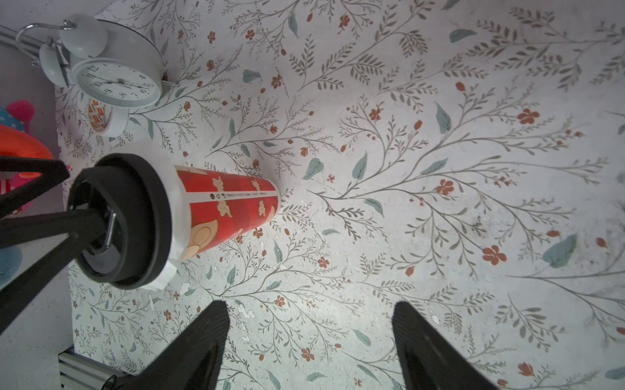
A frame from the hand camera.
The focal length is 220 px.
Q1. Along the line the hand is pointing, how far ahead of the fingertips does the black lid at (x=141, y=219) lie in centimeters?
A1. Roughly 5.3 centimeters.

Q2. how far is the white alarm clock at (x=118, y=81) in front of gripper along the direction its pointing
(Unit: centimeters)
A2. 30.2 centimeters ahead.

Q3. quick one: wrist camera frame, up or down for the fingers to point at the black lid at (x=141, y=219)
A3. Go up.

